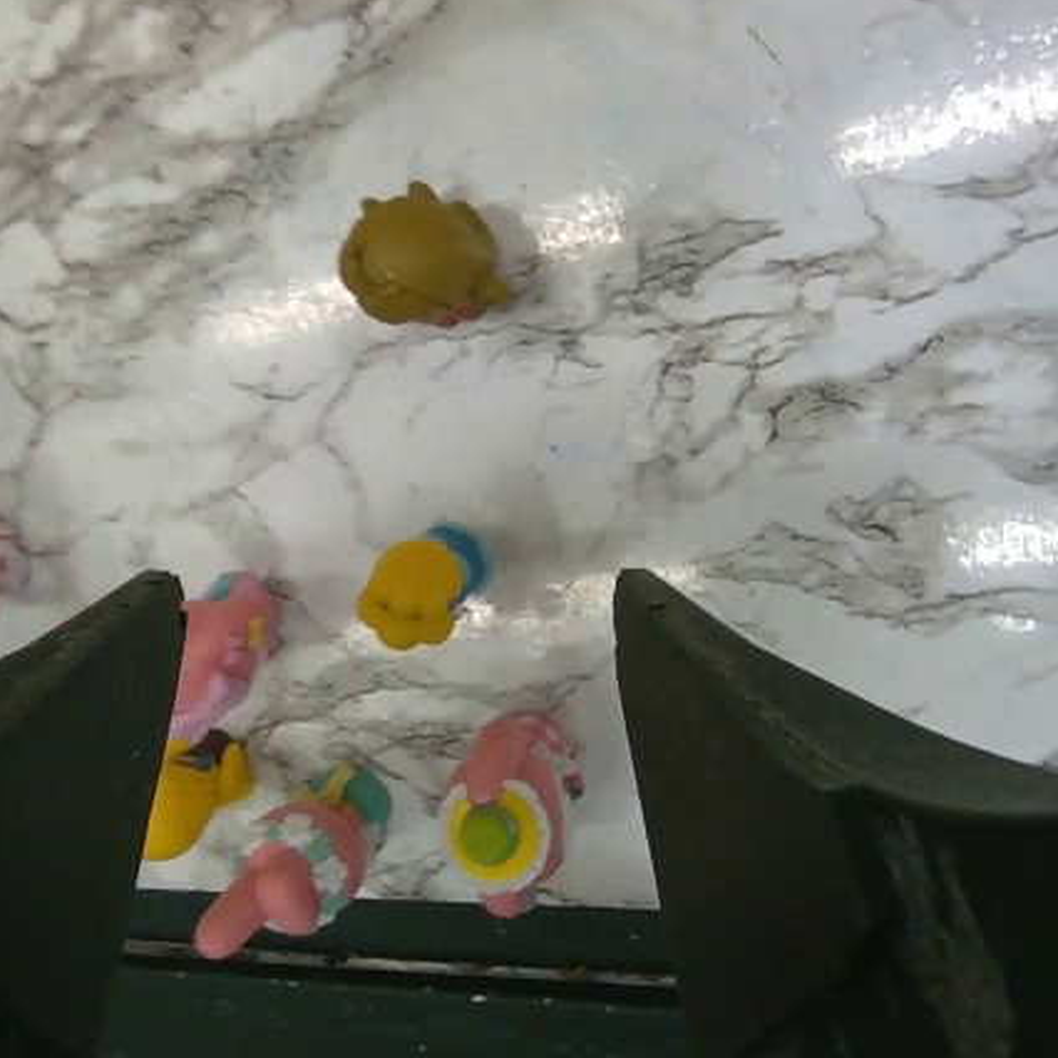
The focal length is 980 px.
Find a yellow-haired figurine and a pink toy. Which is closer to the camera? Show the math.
Yellow-haired figurine: at (418, 262), depth ≈ 25.8 cm
Pink toy: at (232, 624), depth ≈ 31.1 cm
Comparison: 25.8 < 31.1
Closer: yellow-haired figurine
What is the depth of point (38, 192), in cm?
36.2
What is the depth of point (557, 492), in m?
0.307
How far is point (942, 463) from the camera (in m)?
0.264
